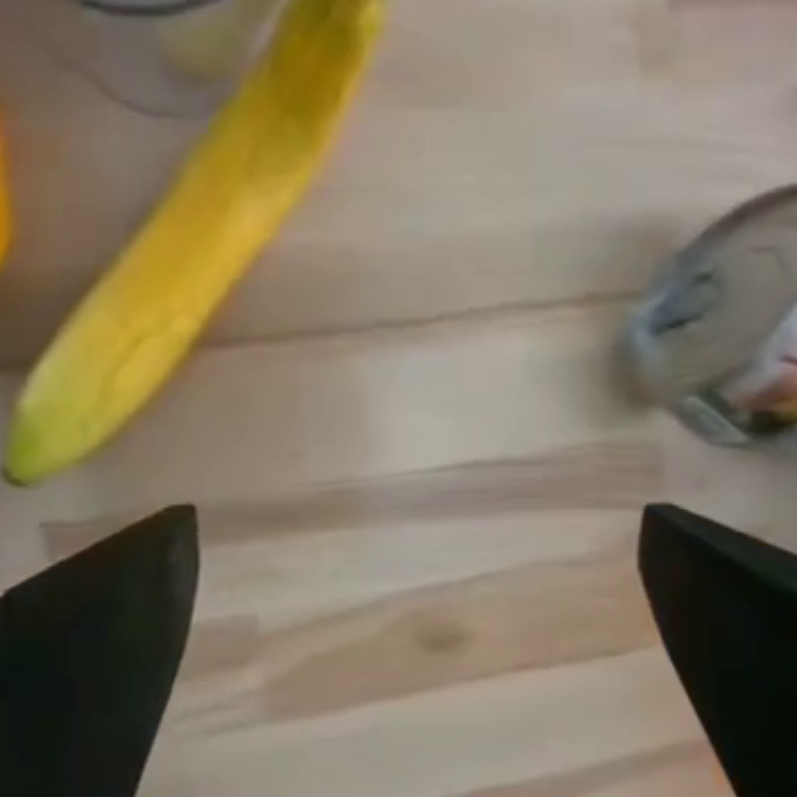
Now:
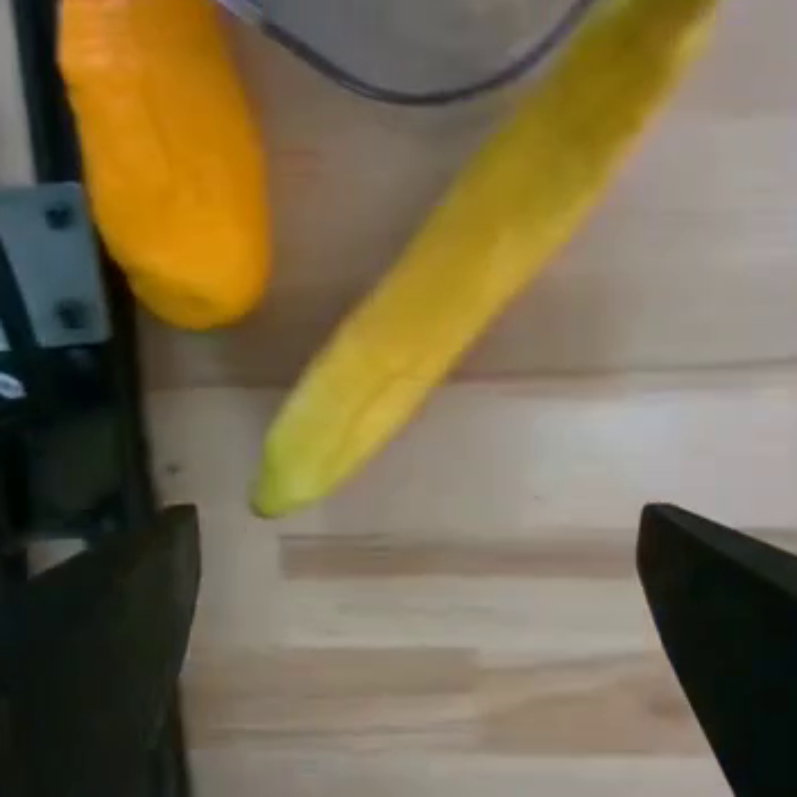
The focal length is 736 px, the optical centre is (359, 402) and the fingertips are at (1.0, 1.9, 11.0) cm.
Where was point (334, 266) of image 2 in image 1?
[79, 244]
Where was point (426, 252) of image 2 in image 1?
[170, 212]
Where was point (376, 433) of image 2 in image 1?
[133, 394]
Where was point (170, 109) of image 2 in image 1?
out of view
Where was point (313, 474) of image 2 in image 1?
[71, 435]
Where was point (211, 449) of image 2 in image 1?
out of view
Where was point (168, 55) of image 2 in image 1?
out of view
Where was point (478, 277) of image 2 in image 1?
[221, 232]
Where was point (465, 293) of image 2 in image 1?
[208, 249]
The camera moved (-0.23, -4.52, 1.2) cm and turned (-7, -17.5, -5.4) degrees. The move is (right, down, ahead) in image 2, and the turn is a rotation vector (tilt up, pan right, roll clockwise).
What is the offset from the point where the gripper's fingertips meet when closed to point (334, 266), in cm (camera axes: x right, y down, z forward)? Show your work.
Same point in image 1: (79, 244)
Lens distortion: small
Without the rotation = (79, 244) rotated by (7, 17.5, 5.4) degrees = (330, 145)
Shift in y = 145 - 266 = -121 px
Pixels from centre = 145 - 402 = -257 px
Depth = (focal length * move down - pixels from centre * move ahead) / shift = (736 * (-4.52) - (-257) * 1.2) / (-121) = (-3326.72 - (-308.4)) / (-121) = -3018.32 / (-121) = 24.9 cm
Right of the camera = (x - centre x) * depth / focal length = (334 - 359) * 24.9 / 736 = -0.8 cm
Down from the camera = (y - centre y) * depth / focal length = (266 - 402) * 24.9 / 736 = -4.6 cm
From the fingertips = (right, down, depth) - fingertips = (-0.8, -4.6, 24.9) - (1.0, 1.9, 11.0) = (-1.8, -6.5, 13.9) cm
Is that point where the fingertips would close? no
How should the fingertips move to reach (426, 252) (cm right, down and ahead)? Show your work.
Same point in image 1: (170, 212)
Lens distortion: small
Without the rotation = (170, 212) rotated by (7, 17.5, 5.4) degrees = (419, 112)
Shift in y = 112 - 252 = -140 px
Pixels from centre = 112 - 402 = -290 px
Depth = (focal length * move down - pixels from centre * move ahead) / shift = (736 * (-4.52) - (-290) * 1.2) / (-140) = (-3326.72 - (-348)) / (-140) = -2978.72 / (-140) = 21.3 cm
Right of the camera = (x - centre x) * depth / focal length = (426 - 359) * 21.3 / 736 = 1.9 cm
Down from the camera = (y - centre y) * depth / focal length = (252 - 402) * 21.3 / 736 = -4.3 cm
From the fingertips = (right, down, depth) - fingertips = (1.9, -4.3, 21.3) - (1.0, 1.9, 11.0) = (0.9, -6.2, 10.3) cm
Is that point where the fingertips would close? no
